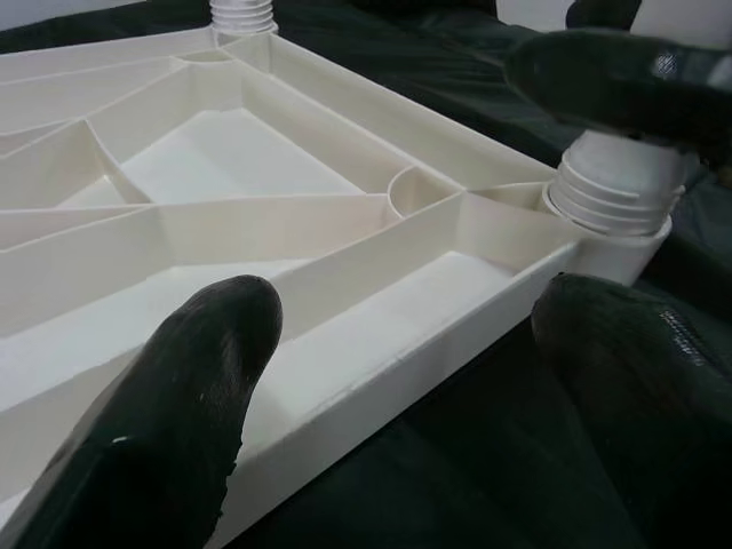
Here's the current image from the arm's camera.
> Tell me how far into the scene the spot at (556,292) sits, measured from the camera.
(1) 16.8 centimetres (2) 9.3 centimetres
2
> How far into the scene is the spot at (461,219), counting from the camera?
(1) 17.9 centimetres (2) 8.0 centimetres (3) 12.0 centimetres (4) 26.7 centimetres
1
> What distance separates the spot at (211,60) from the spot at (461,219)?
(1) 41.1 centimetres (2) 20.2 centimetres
2
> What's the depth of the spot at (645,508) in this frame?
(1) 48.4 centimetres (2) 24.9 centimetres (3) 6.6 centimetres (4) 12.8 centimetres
3
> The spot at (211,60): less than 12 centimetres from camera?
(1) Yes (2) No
2
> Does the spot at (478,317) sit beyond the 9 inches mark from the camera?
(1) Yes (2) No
2
